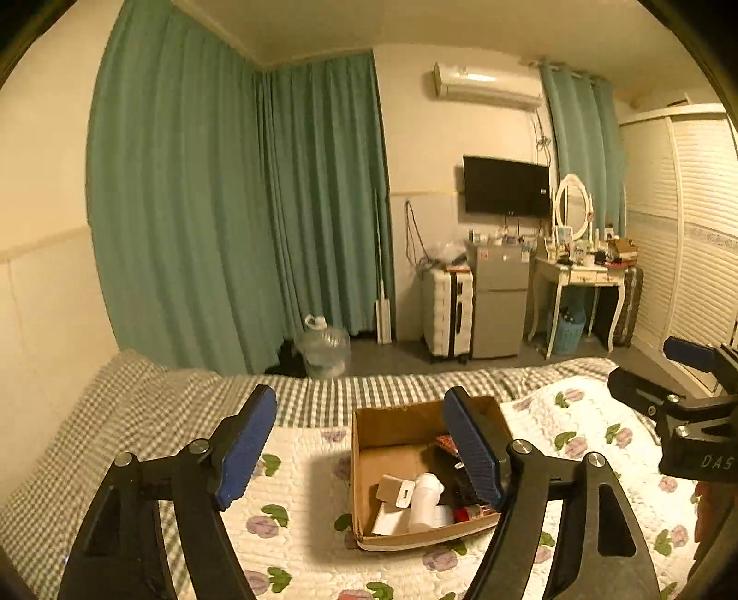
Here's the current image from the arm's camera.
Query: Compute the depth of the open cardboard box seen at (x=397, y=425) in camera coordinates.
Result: Approximately 0.404 metres
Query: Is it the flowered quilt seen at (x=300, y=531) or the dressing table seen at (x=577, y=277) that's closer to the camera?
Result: The flowered quilt
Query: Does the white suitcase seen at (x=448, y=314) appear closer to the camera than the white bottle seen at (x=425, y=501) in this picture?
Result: No
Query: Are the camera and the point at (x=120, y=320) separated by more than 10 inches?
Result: Yes
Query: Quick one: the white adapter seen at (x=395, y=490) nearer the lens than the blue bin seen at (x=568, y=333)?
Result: Yes
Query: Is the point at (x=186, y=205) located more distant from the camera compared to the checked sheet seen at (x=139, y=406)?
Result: Yes
